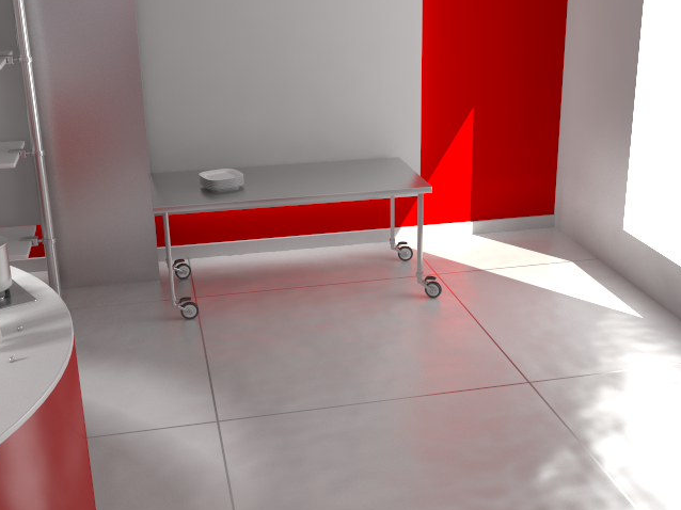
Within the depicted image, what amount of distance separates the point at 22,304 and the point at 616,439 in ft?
8.17

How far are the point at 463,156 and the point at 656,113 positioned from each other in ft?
4.55

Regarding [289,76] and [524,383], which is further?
[289,76]

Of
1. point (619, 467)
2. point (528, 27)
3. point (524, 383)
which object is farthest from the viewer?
point (528, 27)

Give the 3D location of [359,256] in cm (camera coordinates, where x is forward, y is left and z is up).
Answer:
(628, -13, -1)

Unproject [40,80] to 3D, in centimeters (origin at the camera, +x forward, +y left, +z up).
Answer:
(540, 169, 98)

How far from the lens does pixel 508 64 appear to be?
6321 millimetres

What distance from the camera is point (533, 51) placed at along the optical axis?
6.33 m

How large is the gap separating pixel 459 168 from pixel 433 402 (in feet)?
8.18

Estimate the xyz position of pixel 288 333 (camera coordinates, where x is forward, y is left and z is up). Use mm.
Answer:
(5155, 280, -426)

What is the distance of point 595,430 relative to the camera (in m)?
4.13

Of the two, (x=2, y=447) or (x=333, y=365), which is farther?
(x=333, y=365)

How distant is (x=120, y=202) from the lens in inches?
225

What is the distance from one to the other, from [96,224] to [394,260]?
6.18 feet

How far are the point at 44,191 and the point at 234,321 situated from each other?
4.20ft

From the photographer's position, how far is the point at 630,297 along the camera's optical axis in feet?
18.2

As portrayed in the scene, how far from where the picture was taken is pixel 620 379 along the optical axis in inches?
180

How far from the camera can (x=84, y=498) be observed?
3082mm

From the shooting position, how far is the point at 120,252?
5.82 meters

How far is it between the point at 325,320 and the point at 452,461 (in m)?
1.57

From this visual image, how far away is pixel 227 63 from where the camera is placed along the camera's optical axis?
565 centimetres

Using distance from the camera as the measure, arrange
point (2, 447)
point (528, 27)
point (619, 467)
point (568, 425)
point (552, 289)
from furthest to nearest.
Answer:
point (528, 27) > point (552, 289) > point (568, 425) > point (619, 467) > point (2, 447)

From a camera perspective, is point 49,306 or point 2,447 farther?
point 49,306
